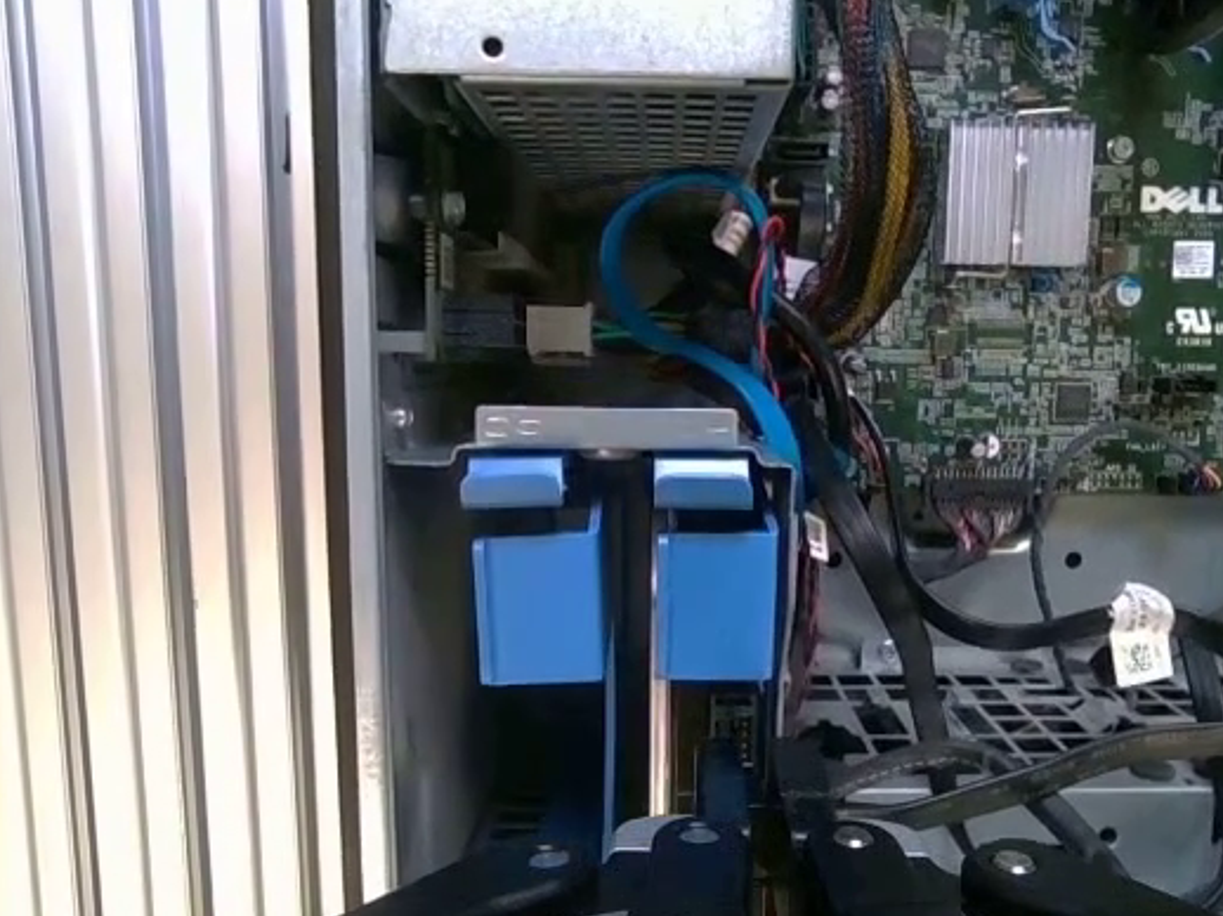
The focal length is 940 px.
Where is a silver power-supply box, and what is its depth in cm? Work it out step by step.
Pixel: (622, 46)
Endpoints: (383, 55), (796, 55)
Size in the image = 796 - 383 = 413 px
Actual size ≈ 6.2 cm
Distance = focal length × actual size / size in the image = 940 × 6.2 / 413 = 14.1 cm
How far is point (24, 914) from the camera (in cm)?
33.3
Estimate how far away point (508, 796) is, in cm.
25.3
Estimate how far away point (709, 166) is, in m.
0.197
